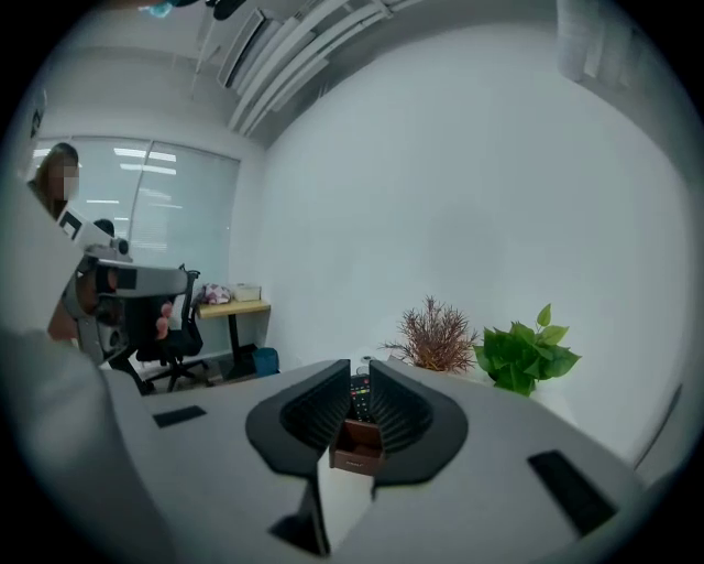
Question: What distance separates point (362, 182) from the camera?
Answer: roughly 74.0 centimetres

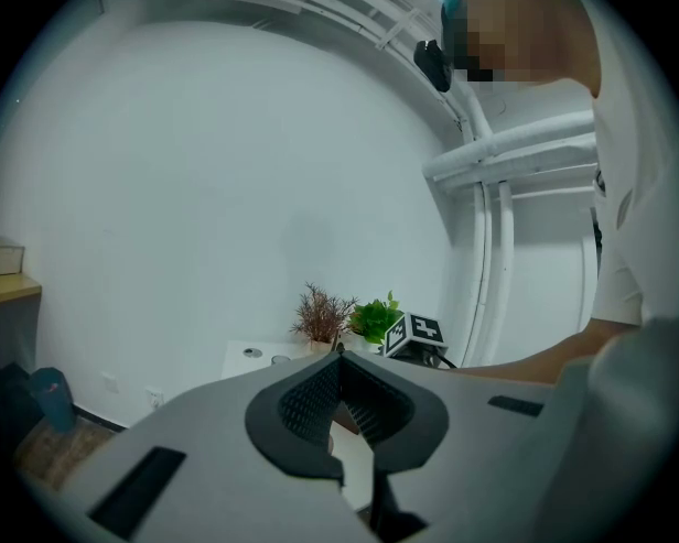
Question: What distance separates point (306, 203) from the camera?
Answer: roughly 68.3 centimetres

